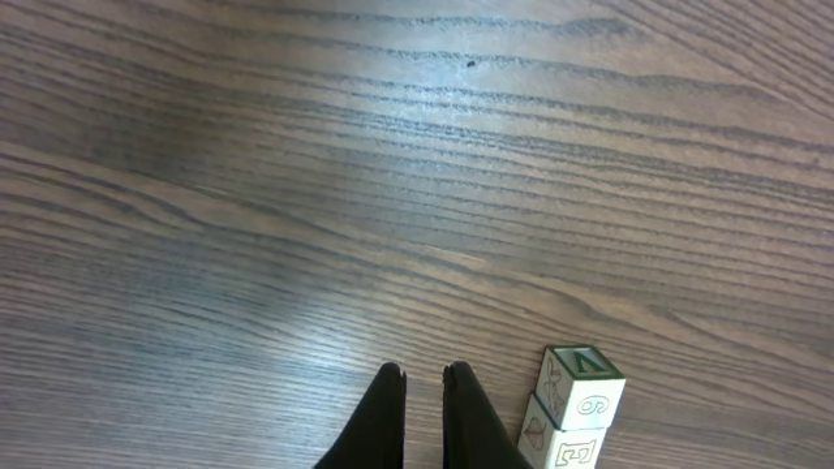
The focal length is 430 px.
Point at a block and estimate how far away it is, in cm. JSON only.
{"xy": [580, 384], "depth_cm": 20.3}
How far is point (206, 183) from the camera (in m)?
0.168
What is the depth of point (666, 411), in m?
0.265
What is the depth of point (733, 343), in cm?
25.6
